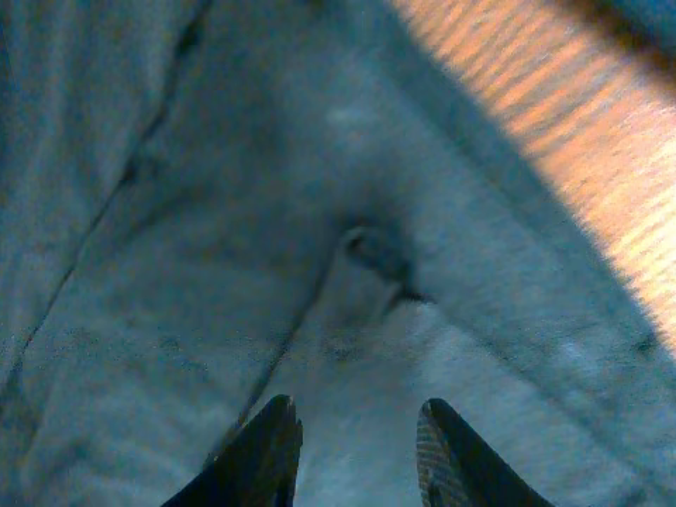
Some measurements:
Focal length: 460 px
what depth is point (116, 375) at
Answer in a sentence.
It's about 191 millimetres away.
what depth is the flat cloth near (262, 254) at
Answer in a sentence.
It's about 144 millimetres away.
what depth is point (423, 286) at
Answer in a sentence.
It's about 124 millimetres away.
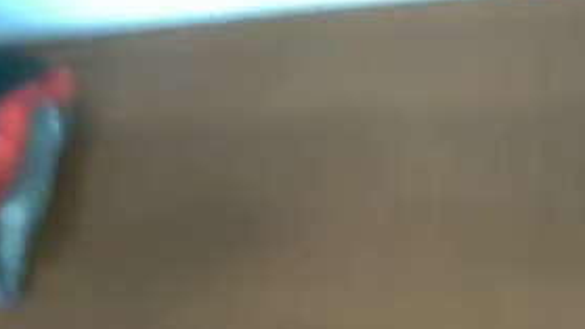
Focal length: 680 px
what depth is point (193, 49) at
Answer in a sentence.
It's about 770 millimetres away.
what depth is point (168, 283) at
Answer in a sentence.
It's about 606 millimetres away.
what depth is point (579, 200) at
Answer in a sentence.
It's about 531 millimetres away.
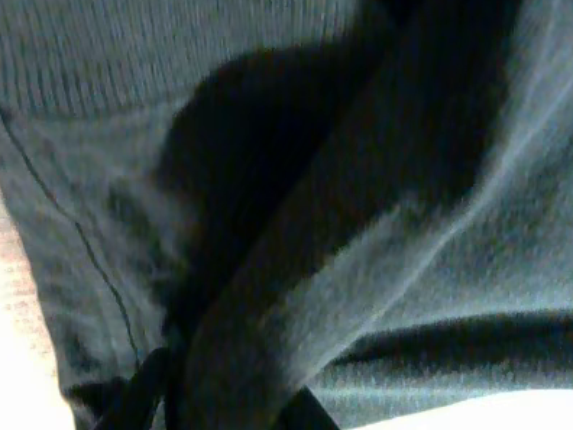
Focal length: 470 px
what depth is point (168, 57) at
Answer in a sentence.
It's about 72 millimetres away.
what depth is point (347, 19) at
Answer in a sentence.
It's about 77 millimetres away.
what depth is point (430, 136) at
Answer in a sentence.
It's about 86 millimetres away.
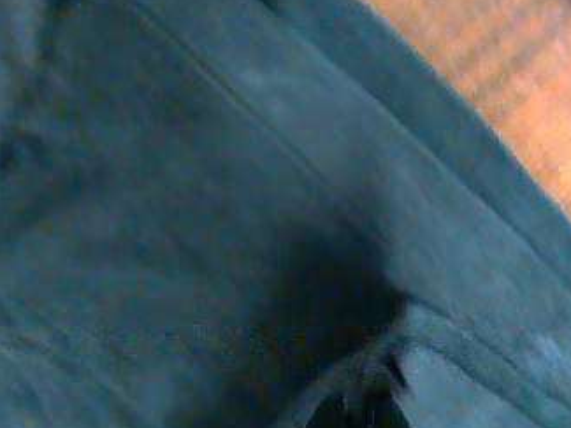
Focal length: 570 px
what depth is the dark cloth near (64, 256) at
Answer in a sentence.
It's about 161 millimetres away.
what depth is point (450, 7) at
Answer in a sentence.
It's about 104 millimetres away.
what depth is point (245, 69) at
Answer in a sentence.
It's about 121 millimetres away.
